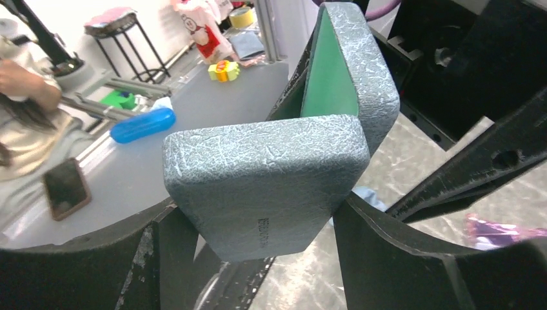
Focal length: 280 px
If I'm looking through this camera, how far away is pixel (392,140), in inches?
21.9 in

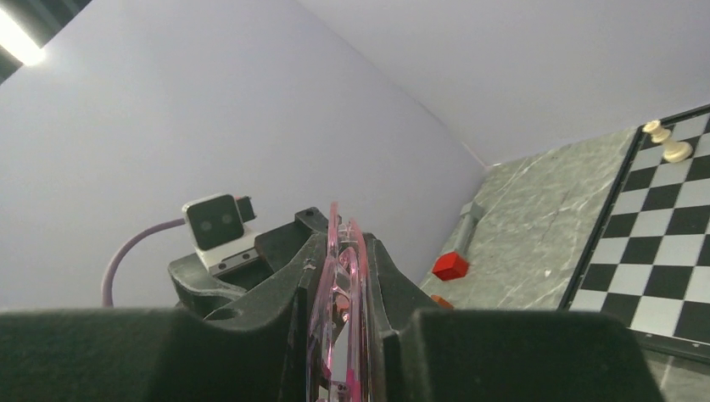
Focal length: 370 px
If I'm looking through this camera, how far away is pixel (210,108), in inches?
29.5 in

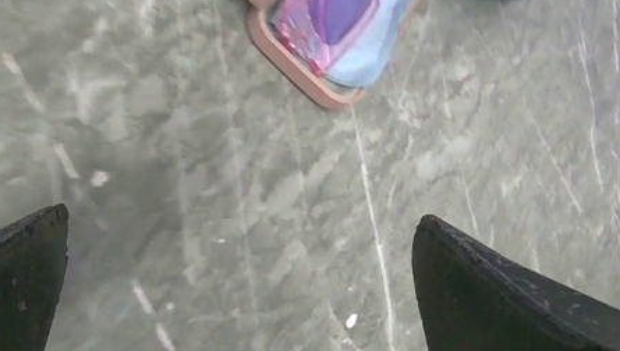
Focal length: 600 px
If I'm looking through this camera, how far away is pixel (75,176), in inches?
9.3 in

